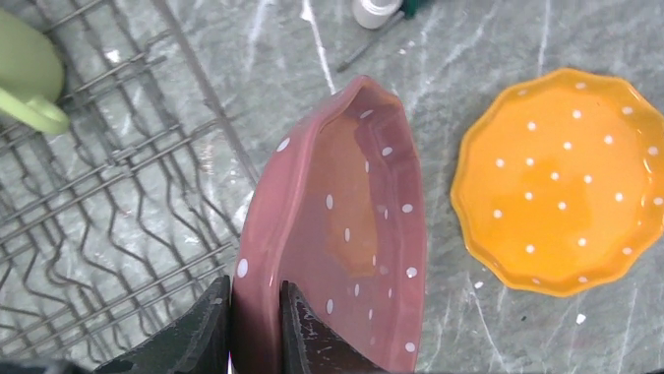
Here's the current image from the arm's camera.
<question>Does the yellow plate at [567, 174] have a width larger than 0.4 m? (Y/N)</question>
<answer>N</answer>
<question>Relative to where the yellow plate at [567, 174] is in the frame, is the pink plate at [335, 231] up or down?</question>
<answer>Down</answer>
<question>Look at the yellow plate at [567, 174]: is the pink plate at [335, 231] to its left or its right in the photo?</question>
<answer>Left</answer>
